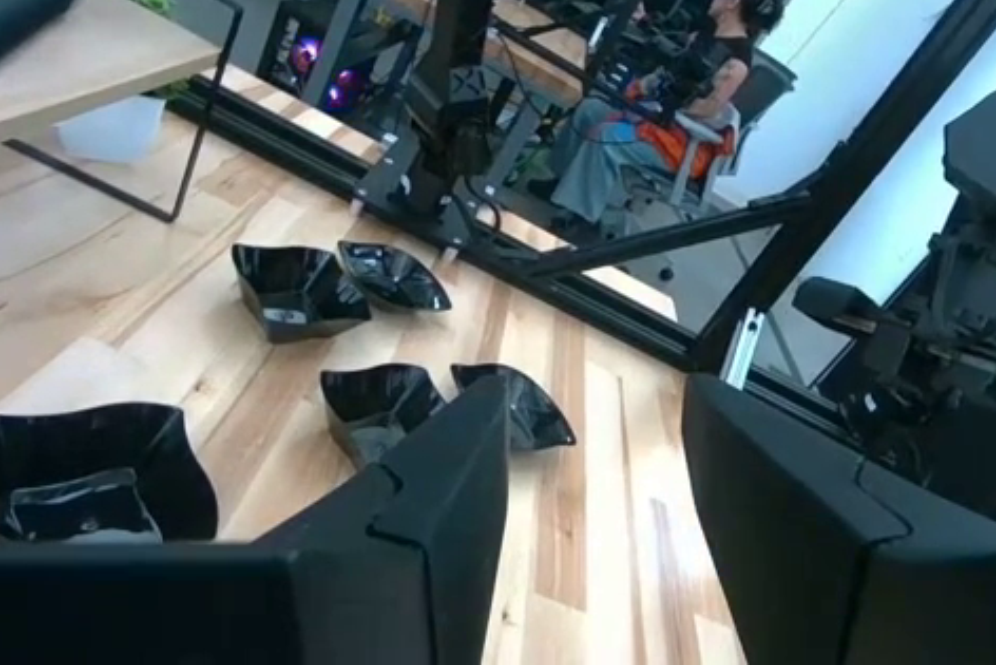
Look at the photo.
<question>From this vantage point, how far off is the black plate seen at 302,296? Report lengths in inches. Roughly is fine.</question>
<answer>21 inches.</answer>
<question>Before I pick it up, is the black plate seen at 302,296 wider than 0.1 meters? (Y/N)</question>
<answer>N.</answer>
